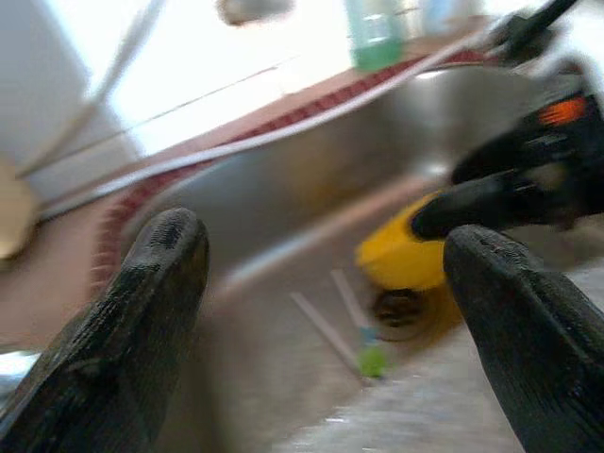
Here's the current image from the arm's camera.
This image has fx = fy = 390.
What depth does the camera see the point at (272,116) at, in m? 0.431m from the camera.
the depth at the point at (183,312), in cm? I'd say 8.0cm.
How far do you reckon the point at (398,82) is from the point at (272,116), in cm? They're about 14.5cm apart.
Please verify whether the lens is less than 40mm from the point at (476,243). no
